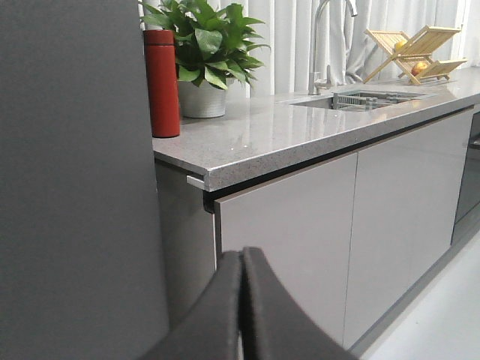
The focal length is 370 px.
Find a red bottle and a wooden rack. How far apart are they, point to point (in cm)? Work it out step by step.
Red bottle: pixel (157, 40), depth ≈ 79.3 cm
Wooden rack: pixel (418, 46), depth ≈ 212.1 cm
Gap across the image ≈ 127.6 cm
Depth gap = 212.1 - 79.3 = 132.8 cm
Distance = √(gap across the image² + depth gap²) = √(127.6² + 132.8²) = 184.2 cm
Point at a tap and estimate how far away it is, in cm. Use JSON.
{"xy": [316, 84], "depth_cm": 175.7}
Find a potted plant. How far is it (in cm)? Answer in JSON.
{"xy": [214, 40], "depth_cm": 98.9}
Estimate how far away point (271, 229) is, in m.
0.804
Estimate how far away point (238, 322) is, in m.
0.079
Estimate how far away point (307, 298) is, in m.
0.971
